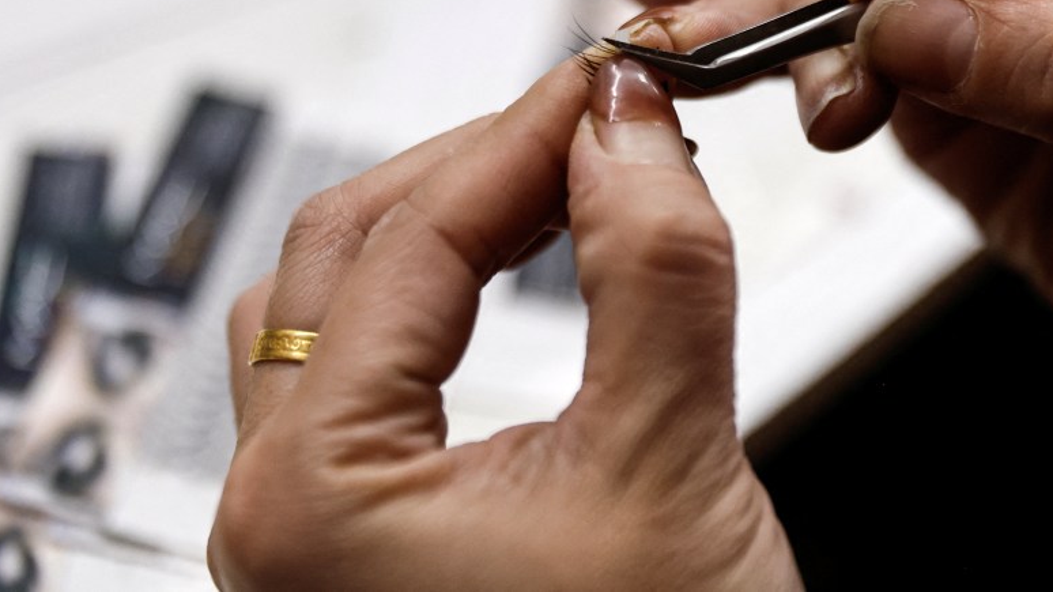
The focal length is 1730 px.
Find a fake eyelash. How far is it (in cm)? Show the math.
Pixel: (600, 59)
Edge pixels: (570, 30), (697, 154)
Size in the image = √((697 - 570)² + (154 - 30)²) = 177 px
Real size ≈ 2.3 cm
Distance = focal length × real size / size in the image = 1730 × 2.3 / 177 = 22.5 cm
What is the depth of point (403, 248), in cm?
20.6
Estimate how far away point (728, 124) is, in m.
0.336
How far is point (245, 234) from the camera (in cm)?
31.2
